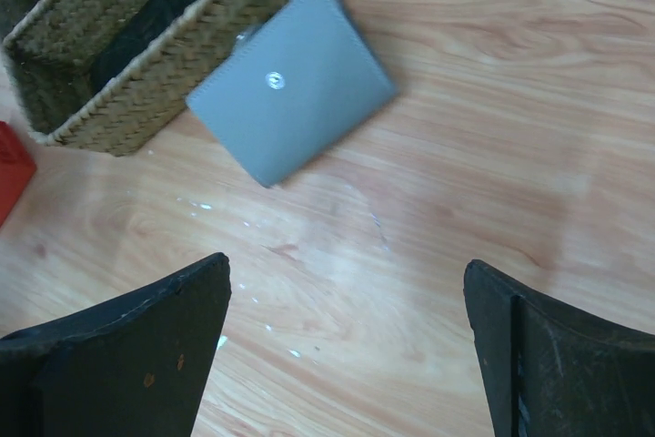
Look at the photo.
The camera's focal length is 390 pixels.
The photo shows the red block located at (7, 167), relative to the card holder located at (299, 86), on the left.
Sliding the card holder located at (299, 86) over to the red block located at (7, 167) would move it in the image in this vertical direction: down.
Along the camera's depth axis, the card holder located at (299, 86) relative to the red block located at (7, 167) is closer.
